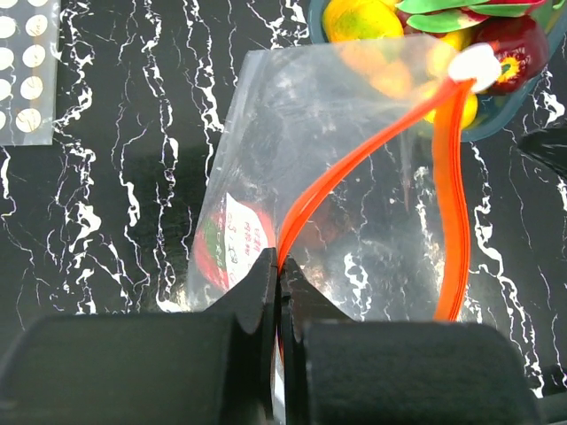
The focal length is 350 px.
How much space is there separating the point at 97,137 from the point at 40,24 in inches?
6.54

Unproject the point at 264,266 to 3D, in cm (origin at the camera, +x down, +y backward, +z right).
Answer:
(1.8, -12.2, -0.7)

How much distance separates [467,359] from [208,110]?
0.43 m

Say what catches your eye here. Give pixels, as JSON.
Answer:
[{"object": "red-orange zipper", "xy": [354, 160]}, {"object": "white slider", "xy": [476, 66]}]

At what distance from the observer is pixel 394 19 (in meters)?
0.32

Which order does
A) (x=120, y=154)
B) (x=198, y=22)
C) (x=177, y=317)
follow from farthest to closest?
(x=198, y=22)
(x=120, y=154)
(x=177, y=317)

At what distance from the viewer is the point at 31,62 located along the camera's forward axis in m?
0.42

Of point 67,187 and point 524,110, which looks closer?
point 67,187

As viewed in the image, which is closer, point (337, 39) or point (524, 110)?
point (337, 39)

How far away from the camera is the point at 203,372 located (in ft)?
0.10

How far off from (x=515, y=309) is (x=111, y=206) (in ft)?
1.63

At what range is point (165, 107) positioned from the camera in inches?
16.64

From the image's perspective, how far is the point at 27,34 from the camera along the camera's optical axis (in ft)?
1.39

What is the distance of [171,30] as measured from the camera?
0.44m

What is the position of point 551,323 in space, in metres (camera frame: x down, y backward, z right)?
(0.130, -0.412, 0.322)

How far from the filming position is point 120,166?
1.343ft

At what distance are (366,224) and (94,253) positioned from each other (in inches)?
12.57

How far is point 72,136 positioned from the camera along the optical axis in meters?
0.41
